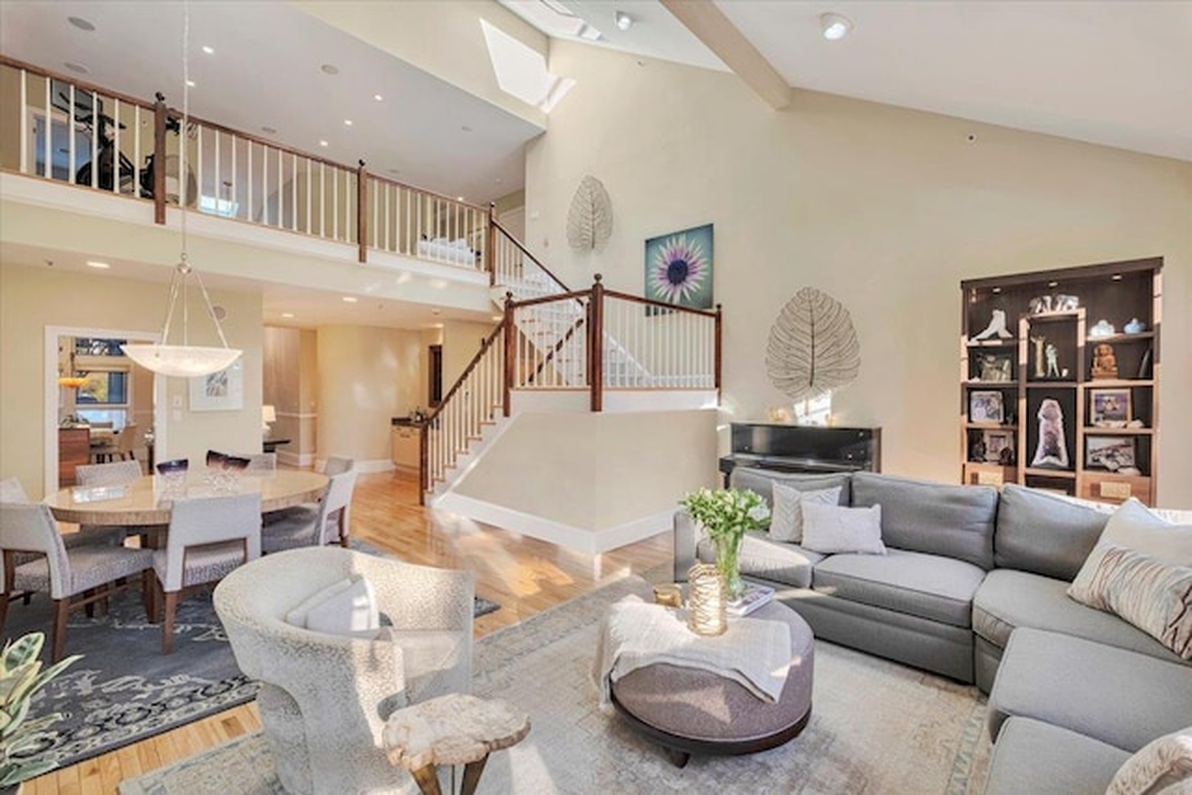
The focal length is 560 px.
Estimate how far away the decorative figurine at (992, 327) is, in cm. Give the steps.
Edges: (971, 337), (1012, 336)
True size ≈ 33.6 cm
Size in the image = √((1012 - 971)² + (337 - 336)²) = 41 px
Depth = focal length × true size / size in the image = 560 × 33.6 / 41 = 458.9 cm
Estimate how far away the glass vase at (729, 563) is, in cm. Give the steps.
Edges: (726, 533), (738, 601)
True size ≈ 32.1 cm
Size in the image = √((738 - 726)² + (601 - 533)²) = 69 px
Depth = focal length × true size / size in the image = 560 × 32.1 / 69 = 260.5 cm
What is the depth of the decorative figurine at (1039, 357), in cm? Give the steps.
Edges: (1038, 336), (1040, 378)
True size ≈ 33.4 cm
Size in the image = √((1040 - 1038)² + (378 - 336)²) = 42 px
Depth = focal length × true size / size in the image = 560 × 33.4 / 42 = 445.3 cm
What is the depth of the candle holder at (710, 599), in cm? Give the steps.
Edges: (707, 563), (707, 636)
True size ≈ 31.0 cm
Size in the image = 636 - 563 = 73 px
Depth = focal length × true size / size in the image = 560 × 31.0 / 73 = 237.8 cm
